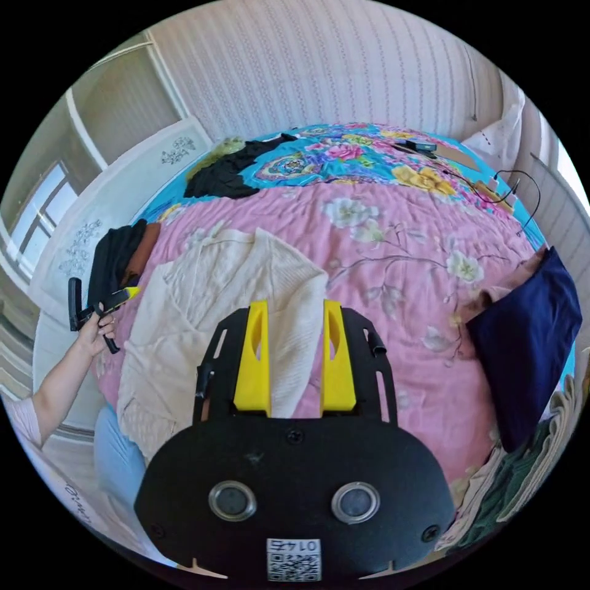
Operator: Please report the distance between the lens and point (x=270, y=162). No need to be exact.
Robot: 64 centimetres
Operator: Depth to point (x=389, y=230), please. No need to be exact.
Robot: 30 centimetres
Operator: Is point (x=330, y=390) nearer the camera than point (x=153, y=300) is? True or false?
Robot: true
Operator: distance camera point (x=238, y=406)
No need to be exact.
Robot: 6 centimetres
Operator: I need to know: is point (x=329, y=187) over 20 centimetres from the camera? True or false?
Robot: true
Operator: Camera distance of point (x=284, y=275)? No need to be exact.
Robot: 32 centimetres
